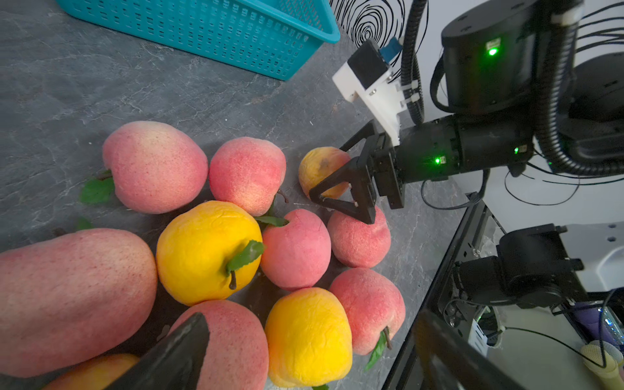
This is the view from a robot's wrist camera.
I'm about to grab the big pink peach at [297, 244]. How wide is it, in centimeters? 6.9 cm
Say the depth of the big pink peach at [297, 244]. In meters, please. 0.193 m
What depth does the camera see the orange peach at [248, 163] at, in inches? 7.8 in
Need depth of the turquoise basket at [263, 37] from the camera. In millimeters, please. 293 mm
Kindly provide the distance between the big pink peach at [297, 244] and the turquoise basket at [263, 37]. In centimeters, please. 26.7 cm
